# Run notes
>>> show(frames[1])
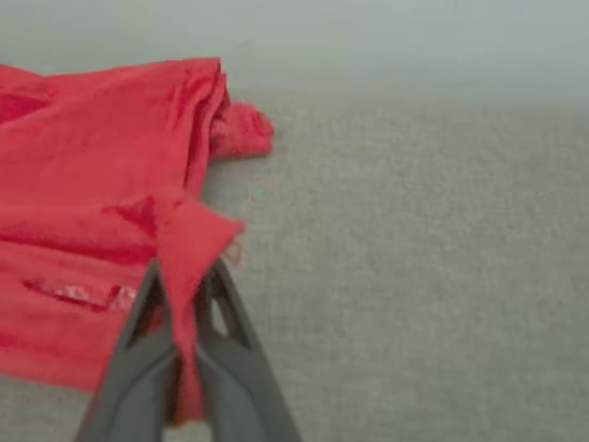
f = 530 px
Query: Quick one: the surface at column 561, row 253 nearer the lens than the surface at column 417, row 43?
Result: Yes.
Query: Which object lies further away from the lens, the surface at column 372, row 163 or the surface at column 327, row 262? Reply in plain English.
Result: The surface at column 372, row 163, I'd say.
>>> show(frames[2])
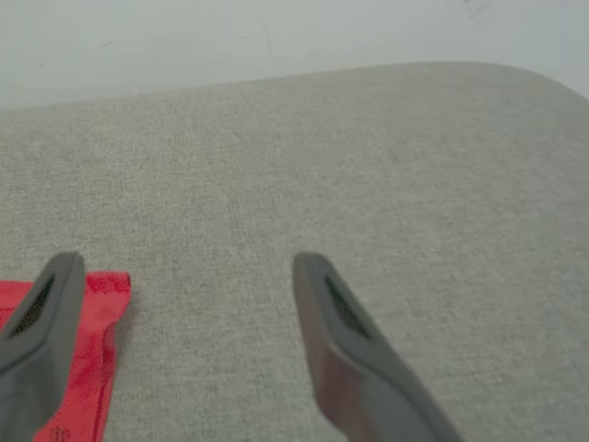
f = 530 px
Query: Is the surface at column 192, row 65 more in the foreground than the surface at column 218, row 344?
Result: No.
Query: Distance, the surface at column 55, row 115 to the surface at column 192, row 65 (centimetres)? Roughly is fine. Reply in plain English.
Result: I get 23 centimetres.
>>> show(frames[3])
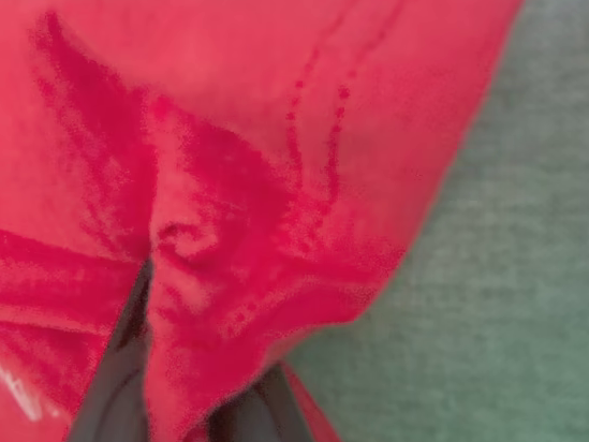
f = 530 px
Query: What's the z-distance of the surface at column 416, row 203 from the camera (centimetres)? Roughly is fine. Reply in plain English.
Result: 8 centimetres.
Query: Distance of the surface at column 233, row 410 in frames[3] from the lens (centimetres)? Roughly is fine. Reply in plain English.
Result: Estimated at 7 centimetres.
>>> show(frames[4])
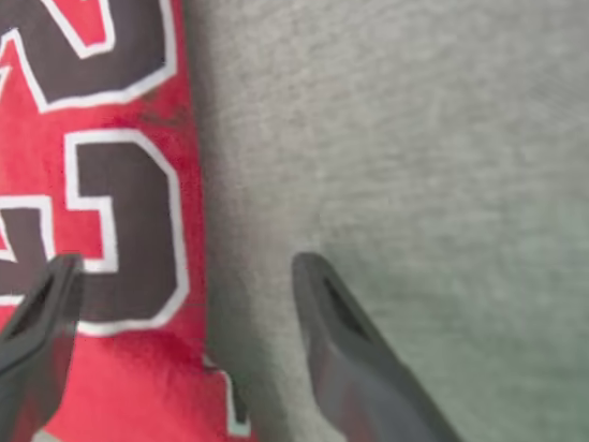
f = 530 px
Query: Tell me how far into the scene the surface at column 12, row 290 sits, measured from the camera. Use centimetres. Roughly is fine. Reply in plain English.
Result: 12 centimetres from the camera.
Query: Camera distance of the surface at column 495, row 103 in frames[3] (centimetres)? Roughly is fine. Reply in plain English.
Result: It's 8 centimetres away.
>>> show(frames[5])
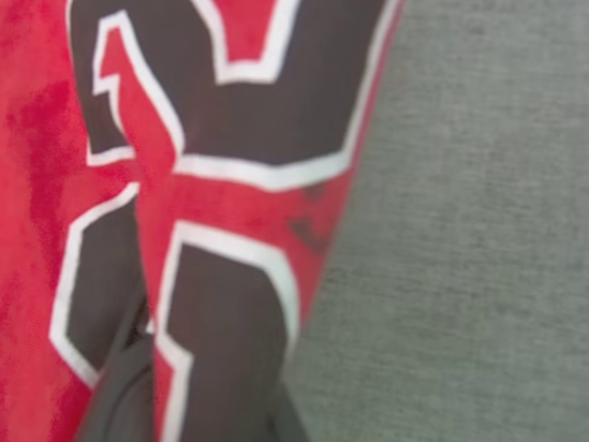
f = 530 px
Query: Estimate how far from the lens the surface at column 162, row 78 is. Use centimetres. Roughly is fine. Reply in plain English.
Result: Depth: 9 centimetres.
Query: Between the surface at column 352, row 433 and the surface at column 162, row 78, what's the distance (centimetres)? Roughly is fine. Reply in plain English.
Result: The distance is about 10 centimetres.
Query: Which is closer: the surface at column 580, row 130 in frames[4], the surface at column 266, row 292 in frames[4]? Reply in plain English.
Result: The surface at column 580, row 130 in frames[4] is nearer the lens.
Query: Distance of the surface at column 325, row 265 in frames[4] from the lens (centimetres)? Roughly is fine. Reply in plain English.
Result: I'd say 10 centimetres.
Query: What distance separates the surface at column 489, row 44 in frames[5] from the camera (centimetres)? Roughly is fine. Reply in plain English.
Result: The surface at column 489, row 44 in frames[5] sits about 15 centimetres away.
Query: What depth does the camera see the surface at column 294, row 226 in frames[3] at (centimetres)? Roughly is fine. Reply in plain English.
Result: Its depth is about 8 centimetres.
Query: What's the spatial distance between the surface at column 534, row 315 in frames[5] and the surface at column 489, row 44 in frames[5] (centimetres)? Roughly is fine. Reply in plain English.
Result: It's about 7 centimetres.
